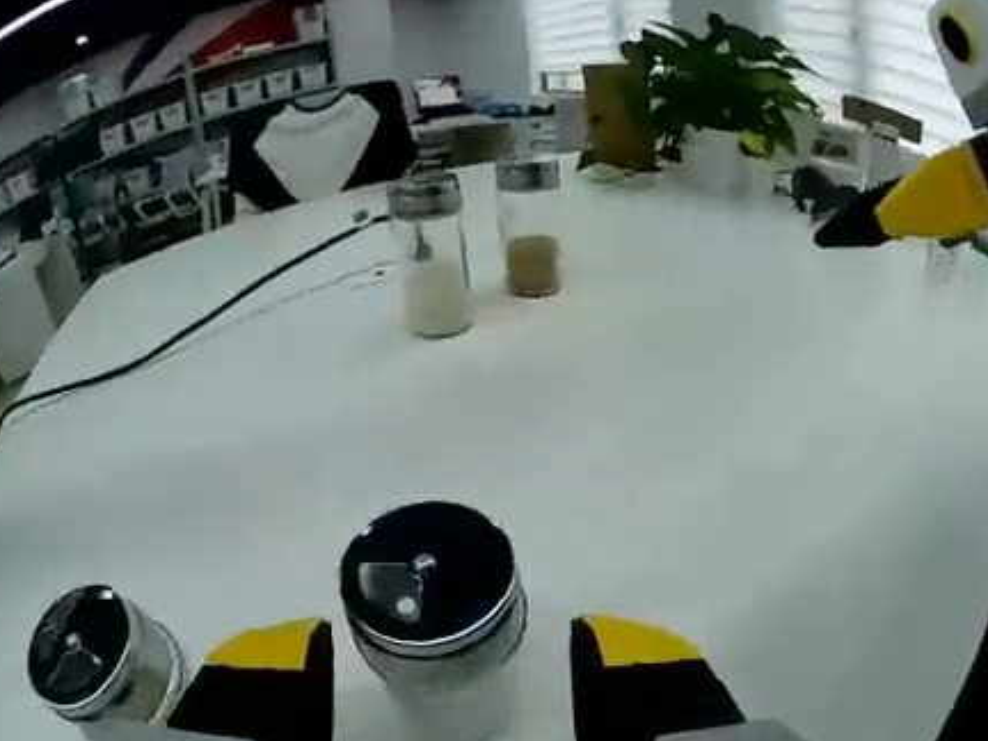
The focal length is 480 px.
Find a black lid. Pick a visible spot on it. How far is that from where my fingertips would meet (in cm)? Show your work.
Where the fingertips would meet: pixel (447, 598), depth: about 12.4 cm
Black lid: pixel (469, 577), depth: about 10.5 cm
Ahead = object depth - fingertip depth = 10.5 - 12.4 = -1.9 cm
Right of the fingertips: about 0.5 cm
Down from the fingertips: about -1.3 cm
Total distance = sqrt(ahead^2 + right^2 + down^2) = sqrt((-1.9)^2 + 0.5^2 + (-1.3)^2) = 2.4 cm
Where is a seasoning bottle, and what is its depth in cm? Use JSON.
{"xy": [529, 193], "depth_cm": 36.4}
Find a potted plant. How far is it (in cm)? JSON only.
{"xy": [723, 85], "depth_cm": 60.9}
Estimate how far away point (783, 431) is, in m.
0.251
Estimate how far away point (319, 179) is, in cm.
102.1
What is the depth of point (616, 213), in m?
0.642
